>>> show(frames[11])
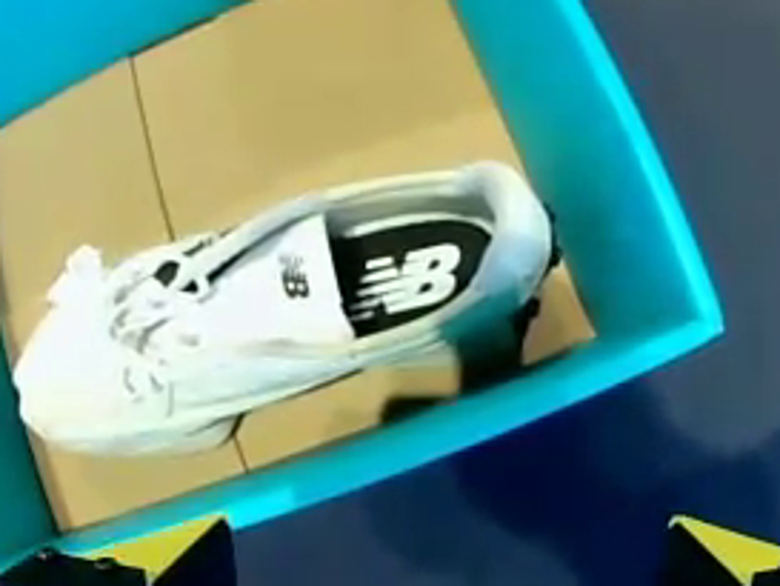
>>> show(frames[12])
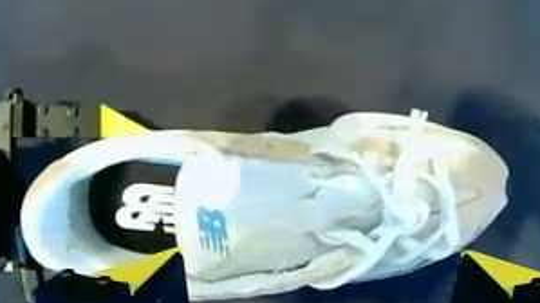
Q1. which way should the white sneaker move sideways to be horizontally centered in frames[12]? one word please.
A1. left

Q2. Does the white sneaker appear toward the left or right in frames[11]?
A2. left

